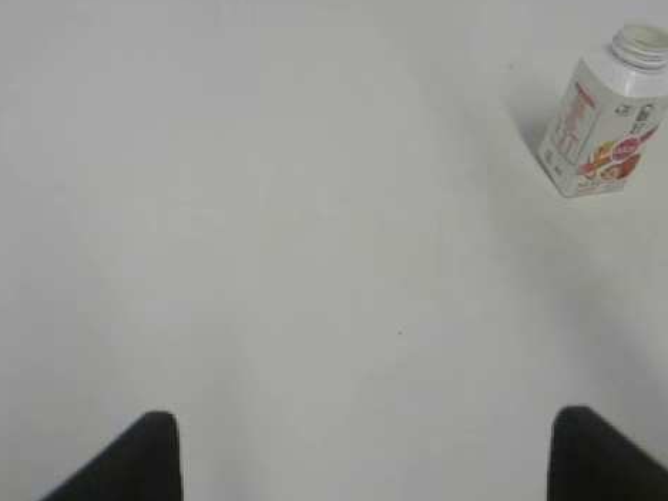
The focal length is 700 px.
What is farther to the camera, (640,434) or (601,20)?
(601,20)

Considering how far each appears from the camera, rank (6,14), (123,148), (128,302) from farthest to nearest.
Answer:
(6,14)
(123,148)
(128,302)

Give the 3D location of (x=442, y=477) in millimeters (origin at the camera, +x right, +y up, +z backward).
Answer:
(52, -109, -336)

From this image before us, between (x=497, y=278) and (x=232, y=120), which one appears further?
(x=232, y=120)

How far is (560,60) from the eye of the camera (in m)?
0.58

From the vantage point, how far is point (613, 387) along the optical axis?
37.5cm

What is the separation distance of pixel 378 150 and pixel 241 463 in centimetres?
24.5

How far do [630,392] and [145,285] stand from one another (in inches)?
10.76

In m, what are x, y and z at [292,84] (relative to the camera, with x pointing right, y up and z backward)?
(-0.032, 0.127, -0.538)

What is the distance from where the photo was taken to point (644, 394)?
0.37 metres

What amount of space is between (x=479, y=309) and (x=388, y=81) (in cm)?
22.4

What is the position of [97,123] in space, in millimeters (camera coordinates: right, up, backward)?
(-164, 89, -495)

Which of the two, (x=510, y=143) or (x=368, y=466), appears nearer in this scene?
(x=368, y=466)

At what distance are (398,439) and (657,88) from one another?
0.25m

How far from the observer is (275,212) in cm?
44.7

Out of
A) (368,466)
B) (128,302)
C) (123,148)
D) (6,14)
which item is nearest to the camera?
(368,466)

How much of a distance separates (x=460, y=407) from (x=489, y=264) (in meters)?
0.10

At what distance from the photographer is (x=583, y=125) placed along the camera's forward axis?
436 mm

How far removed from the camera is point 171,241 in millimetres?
427

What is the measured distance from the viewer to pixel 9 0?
0.59 metres

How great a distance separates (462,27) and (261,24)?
17.2cm

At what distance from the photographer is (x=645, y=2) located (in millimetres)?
659

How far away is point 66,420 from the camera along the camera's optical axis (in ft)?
1.14
